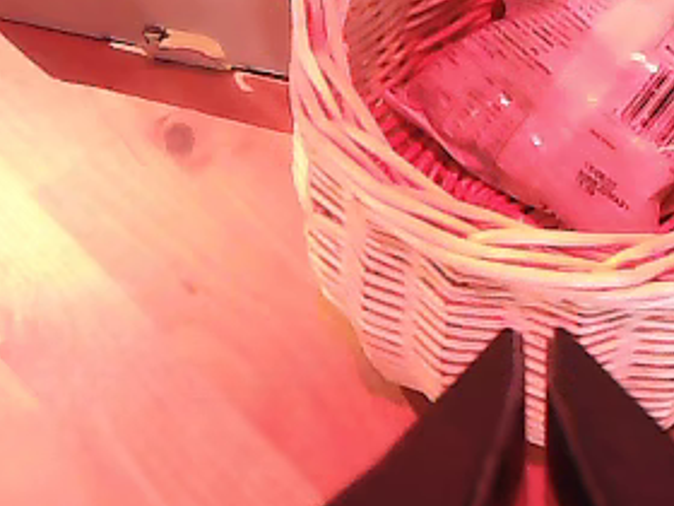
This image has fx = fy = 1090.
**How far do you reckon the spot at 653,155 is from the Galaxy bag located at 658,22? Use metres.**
0.044 metres

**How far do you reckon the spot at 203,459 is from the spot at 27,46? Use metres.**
0.209 metres

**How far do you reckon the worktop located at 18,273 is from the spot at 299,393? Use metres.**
0.119 metres

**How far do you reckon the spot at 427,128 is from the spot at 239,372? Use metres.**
0.105 metres

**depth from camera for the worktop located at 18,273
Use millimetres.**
427 millimetres

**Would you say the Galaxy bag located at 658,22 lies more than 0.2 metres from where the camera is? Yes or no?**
yes

